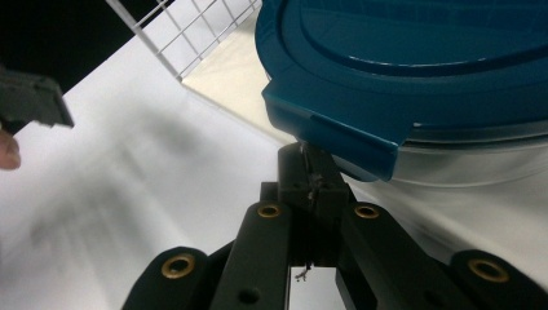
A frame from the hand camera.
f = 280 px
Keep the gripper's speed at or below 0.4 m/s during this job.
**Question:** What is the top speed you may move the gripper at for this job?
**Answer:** 0.4 m/s

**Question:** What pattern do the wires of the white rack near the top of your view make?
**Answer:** An open grid

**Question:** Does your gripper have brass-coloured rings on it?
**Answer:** Yes, there are brass-coloured rings on the black gripper parts.

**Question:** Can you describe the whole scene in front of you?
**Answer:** A black gripper reaches in from the bottom toward a clear container with a teal-blue lid on the right. A white wire rack stands near the top, and the surface below is white. At the left edge, part of a dark object and what looks like a fingertip are visible.

**Question:** Check whether point [518, 194] lies at a greater depth than the blue lid at [412, 71].
**Answer:** yes

**Question:** What's the z-distance of point [438, 38] from the camera, in mm?
**Answer:** around 86 millimeters

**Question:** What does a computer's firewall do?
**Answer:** Filters network traffic

